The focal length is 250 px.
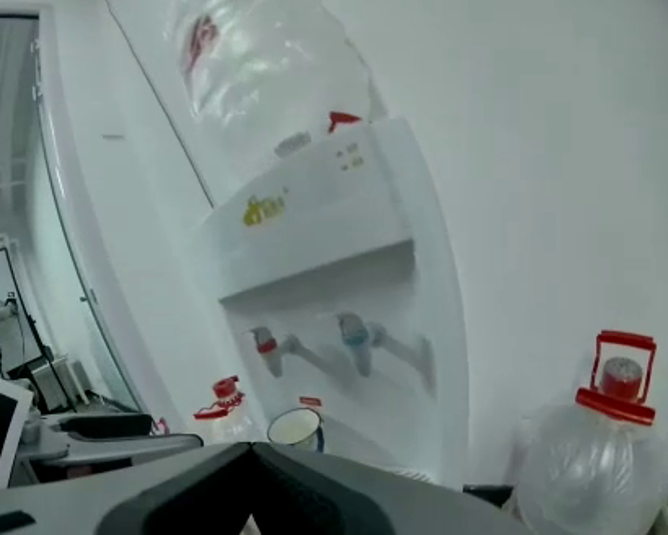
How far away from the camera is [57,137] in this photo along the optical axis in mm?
428

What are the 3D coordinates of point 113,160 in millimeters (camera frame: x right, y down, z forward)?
(-665, -386, 571)

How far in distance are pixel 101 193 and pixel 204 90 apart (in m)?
0.559

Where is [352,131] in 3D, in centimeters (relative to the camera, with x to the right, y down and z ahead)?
(1.9, -11.2, 20.2)

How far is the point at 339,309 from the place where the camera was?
0.900 feet

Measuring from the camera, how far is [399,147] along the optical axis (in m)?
0.196

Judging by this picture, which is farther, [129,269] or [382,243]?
[129,269]

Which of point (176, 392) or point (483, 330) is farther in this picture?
point (176, 392)

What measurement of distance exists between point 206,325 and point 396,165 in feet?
2.436

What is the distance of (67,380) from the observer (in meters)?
1.825

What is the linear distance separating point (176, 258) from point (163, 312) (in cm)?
17.8

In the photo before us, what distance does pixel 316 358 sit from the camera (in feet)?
0.986

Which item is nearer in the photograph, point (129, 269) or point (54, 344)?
point (129, 269)

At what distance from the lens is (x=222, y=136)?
0.306 m

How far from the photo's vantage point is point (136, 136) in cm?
61.1

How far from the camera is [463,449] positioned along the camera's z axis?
23.6 cm

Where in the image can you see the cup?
(294, 429)

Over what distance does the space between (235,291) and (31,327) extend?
197.5 centimetres
